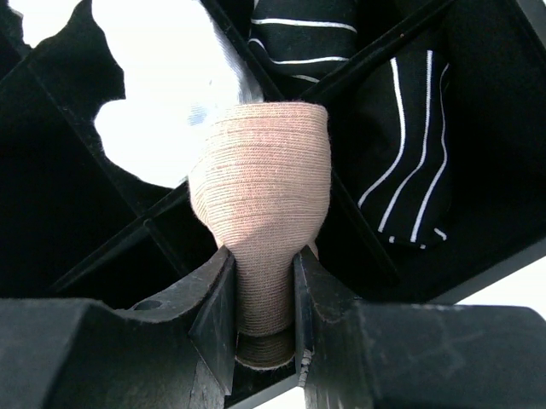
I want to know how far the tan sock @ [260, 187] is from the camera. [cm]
about 11.6 centimetres
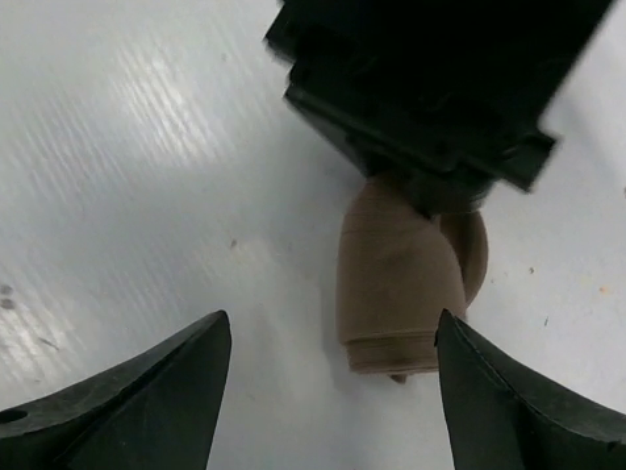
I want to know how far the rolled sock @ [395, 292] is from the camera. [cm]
about 18.2 centimetres
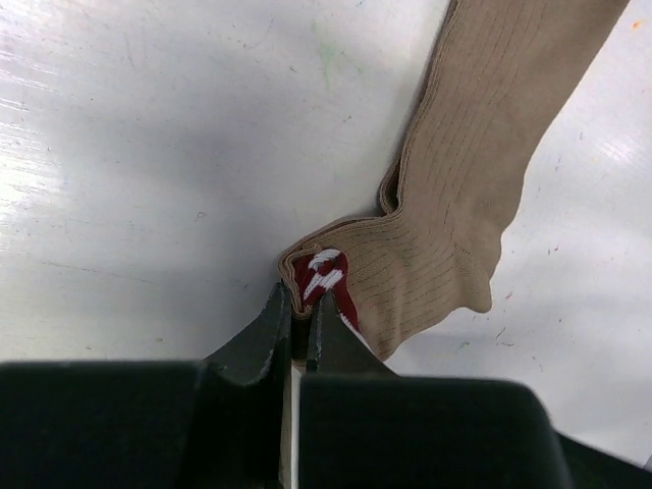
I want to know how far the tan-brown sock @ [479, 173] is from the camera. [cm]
about 17.9 centimetres
